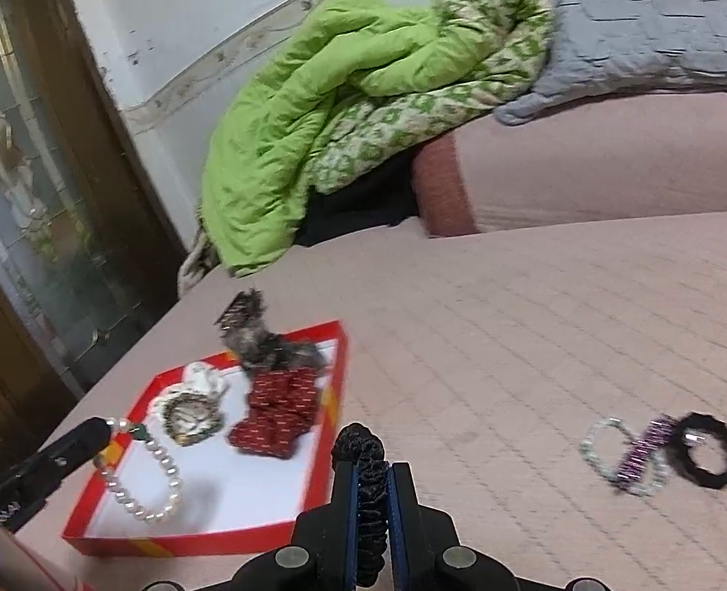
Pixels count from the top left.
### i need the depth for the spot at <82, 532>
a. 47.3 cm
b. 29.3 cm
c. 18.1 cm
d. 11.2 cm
b

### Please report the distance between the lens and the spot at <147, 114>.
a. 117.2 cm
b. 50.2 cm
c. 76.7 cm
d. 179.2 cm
a

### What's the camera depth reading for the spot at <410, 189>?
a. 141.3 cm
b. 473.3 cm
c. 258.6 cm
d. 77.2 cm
d

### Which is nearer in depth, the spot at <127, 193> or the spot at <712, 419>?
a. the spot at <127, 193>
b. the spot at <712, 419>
b

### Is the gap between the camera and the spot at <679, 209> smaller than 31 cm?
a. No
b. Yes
a

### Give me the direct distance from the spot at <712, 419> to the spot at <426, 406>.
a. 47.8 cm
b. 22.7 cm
b

